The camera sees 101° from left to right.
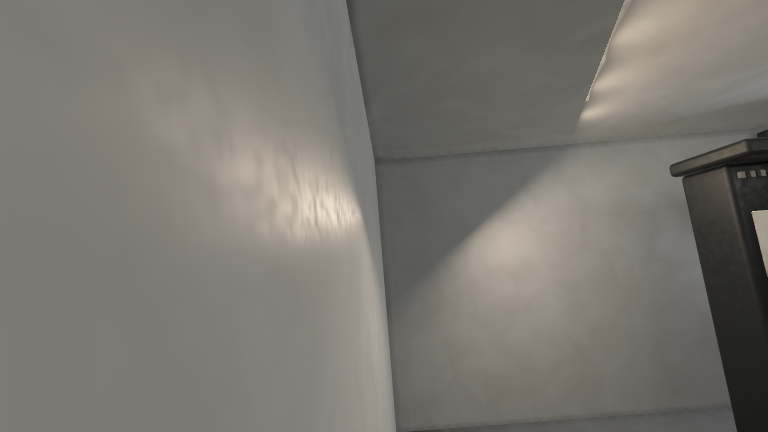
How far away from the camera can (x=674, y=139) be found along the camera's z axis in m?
3.21

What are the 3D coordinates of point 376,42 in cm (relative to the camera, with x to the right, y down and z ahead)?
(-3.5, -81.3, 150.0)

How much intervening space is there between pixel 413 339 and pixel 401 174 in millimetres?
1597

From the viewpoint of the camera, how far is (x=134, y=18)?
12.7 cm

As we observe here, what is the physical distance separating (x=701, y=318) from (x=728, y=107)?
6.149 ft

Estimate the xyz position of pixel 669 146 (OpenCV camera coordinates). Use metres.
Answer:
(2.853, -0.695, 3.200)

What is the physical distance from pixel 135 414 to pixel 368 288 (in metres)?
1.06

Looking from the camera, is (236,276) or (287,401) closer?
(236,276)

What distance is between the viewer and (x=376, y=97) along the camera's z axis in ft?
6.56

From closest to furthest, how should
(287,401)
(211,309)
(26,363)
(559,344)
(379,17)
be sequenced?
(26,363) → (211,309) → (287,401) → (379,17) → (559,344)

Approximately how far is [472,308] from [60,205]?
320.5cm

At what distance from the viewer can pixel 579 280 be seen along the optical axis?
119.73 inches

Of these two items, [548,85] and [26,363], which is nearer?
[26,363]

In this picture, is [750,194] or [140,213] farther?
[750,194]

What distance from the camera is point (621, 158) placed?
3.19 meters

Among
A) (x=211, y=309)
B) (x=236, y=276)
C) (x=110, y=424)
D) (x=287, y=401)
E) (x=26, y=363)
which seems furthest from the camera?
(x=287, y=401)

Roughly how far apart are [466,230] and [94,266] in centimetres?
316.6

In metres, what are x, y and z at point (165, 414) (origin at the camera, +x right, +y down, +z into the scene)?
(-0.086, 0.078, 0.126)

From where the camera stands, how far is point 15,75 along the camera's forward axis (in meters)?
0.08

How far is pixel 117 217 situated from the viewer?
11.1 centimetres

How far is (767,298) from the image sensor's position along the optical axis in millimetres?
1821

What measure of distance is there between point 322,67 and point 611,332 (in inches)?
139.21

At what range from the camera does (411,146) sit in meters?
2.92
